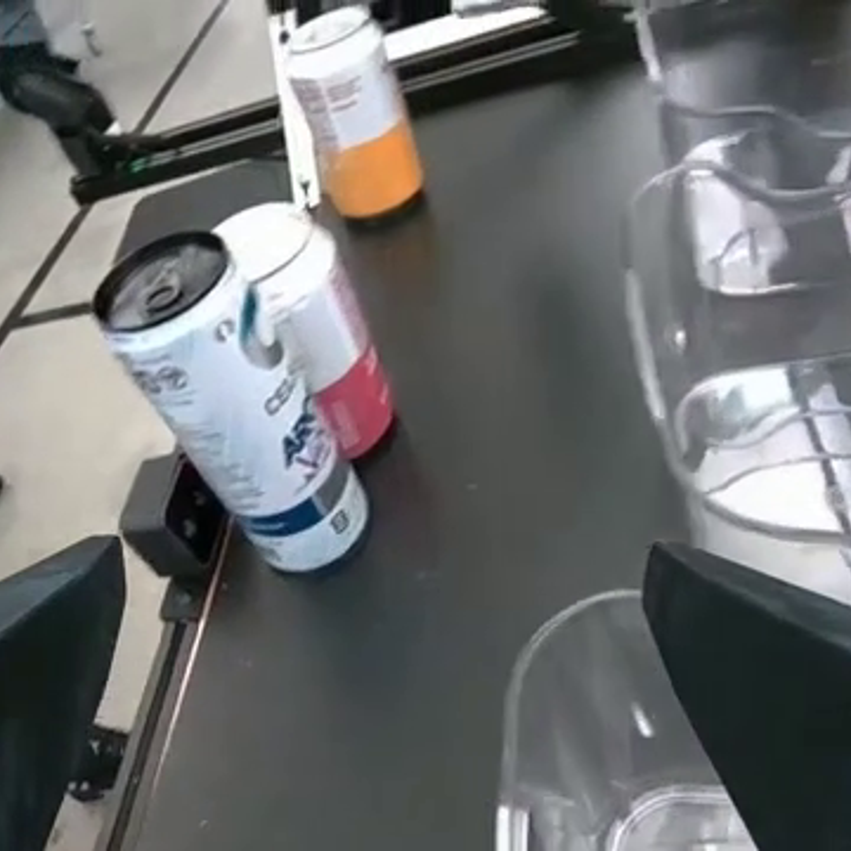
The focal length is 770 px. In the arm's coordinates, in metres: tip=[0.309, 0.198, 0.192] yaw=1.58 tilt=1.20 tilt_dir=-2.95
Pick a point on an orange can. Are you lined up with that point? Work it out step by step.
Orange can: pixel (348, 107)
Where the gripper would land if it went straight down: (538, 799)
Gap right in the picture ≈ -0.033 m
Gap up in the picture ≈ 0.421 m
Picture right, in the arm's axes = (cos(yaw), sin(yaw)) = (cos(1.58), sin(1.58)) = (-0.009, 1.000)
Picture up, in the arm's axes = (-sin(yaw), cos(yaw)) = (-1.000, -0.009)
Move = gap right × picture right + gap up × picture up = -0.033 × (-0.009, 1.000) + 0.421 × (-1.000, -0.009) = (-0.421, -0.037) m
New position = tip + move = (0.309, 0.198) + (-0.421, -0.037) = (-0.112, 0.161) m
Distance to move = √((-0.421)² + (-0.037)²) = 0.423 m
Lined up (within 0.02 m)? 0.423 ≥ 0.02, so no
